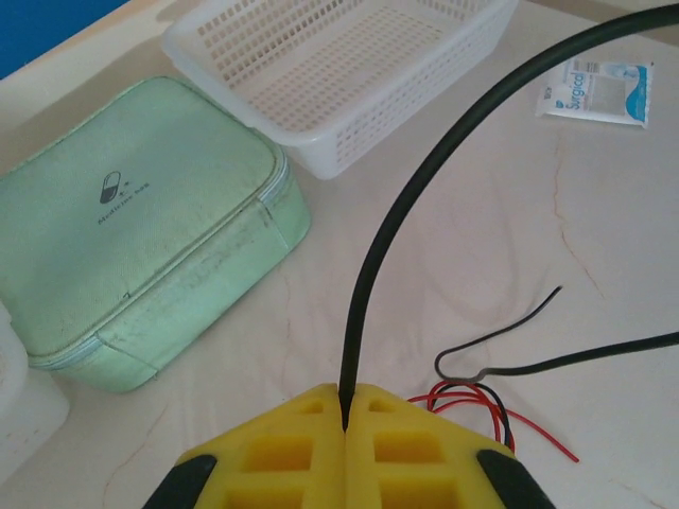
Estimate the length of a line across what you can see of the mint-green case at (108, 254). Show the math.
Real span ≈ 23.7 cm
Edge pixels: (13, 322), (270, 142)
Span in the image = sqrt((270 - 13)^2 + (322 - 142)^2) = 314 px
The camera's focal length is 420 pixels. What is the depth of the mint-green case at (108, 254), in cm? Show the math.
Distance from the camera = focal length * real span / span in the image = 420 * 23.7 / 314 = 31.7 cm
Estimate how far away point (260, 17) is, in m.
0.496
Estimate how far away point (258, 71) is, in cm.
52.1
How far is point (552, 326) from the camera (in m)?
0.331
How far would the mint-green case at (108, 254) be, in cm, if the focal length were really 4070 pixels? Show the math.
Distance from the camera = focal length * real span / span in the image = 4070 * 23.7 / 314 = 307.2 cm
